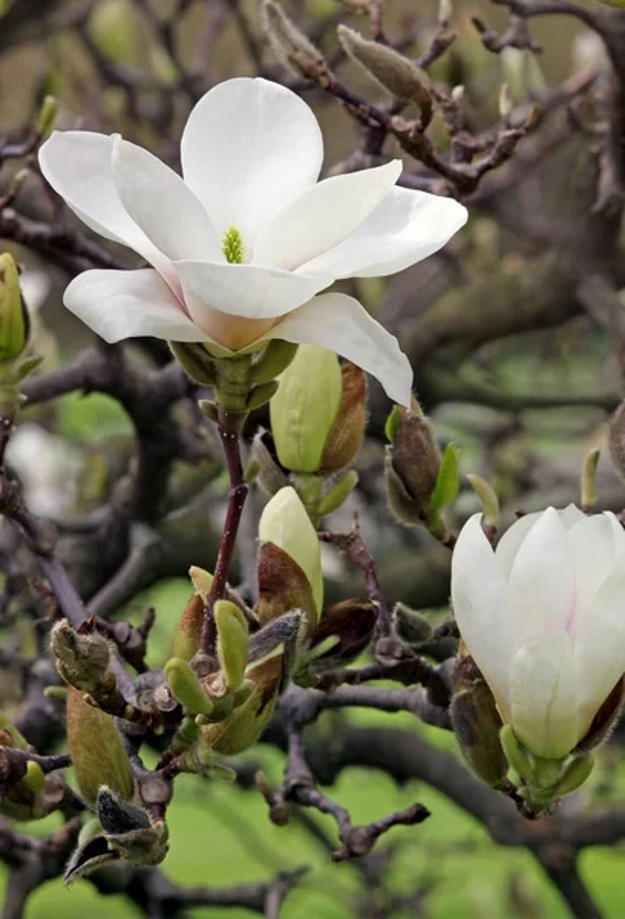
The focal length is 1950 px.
Question: Work out how far the white magnolia flower located at (x=248, y=228) is from the camera's viewpoint.
1) 27.7 cm
2) 40.4 cm
3) 58.9 cm
Answer: 3)

Question: Work out how far the pale pink petal located at (x=483, y=608) is from the camera's viewpoint.
1) 55.6 cm
2) 80.6 cm
Answer: 1)

Question: Work out how far the dried bud husk located at (x=478, y=725) is from the camera's viewpoint.
1) 111.3 cm
2) 58.7 cm
Answer: 2)

Question: Work out how far the flower stem located at (x=230, y=521) is from the camera's viewpoint.
1) 35.0 cm
2) 13.0 cm
3) 21.4 cm
4) 57.3 cm
Answer: 4)

Question: Work out how far pixel (x=402, y=435) is from the camera's viewpoint.
1) 140.0 cm
2) 298.9 cm
3) 65.6 cm
Answer: 3)

Question: Work out how far the opening bud located at (x=294, y=538) is from the camera's viewpoint.
1) 103.4 cm
2) 60.6 cm
Answer: 2)

Question: What depth would a depth sensor at the camera report for pixel (x=290, y=52)?
1) 23.5 cm
2) 73.6 cm
3) 41.6 cm
4) 130.4 cm
Answer: 2)

